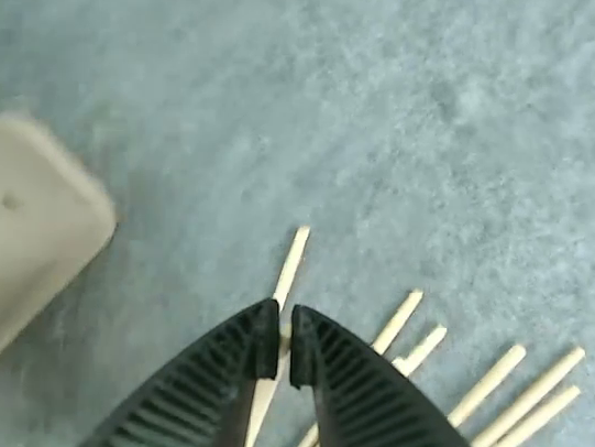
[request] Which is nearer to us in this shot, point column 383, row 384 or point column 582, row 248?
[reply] point column 383, row 384
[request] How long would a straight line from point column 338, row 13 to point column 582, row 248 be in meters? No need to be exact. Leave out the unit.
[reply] 0.13
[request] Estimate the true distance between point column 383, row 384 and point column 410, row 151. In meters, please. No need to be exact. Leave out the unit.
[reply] 0.12
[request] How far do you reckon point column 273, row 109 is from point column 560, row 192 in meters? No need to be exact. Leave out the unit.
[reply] 0.12
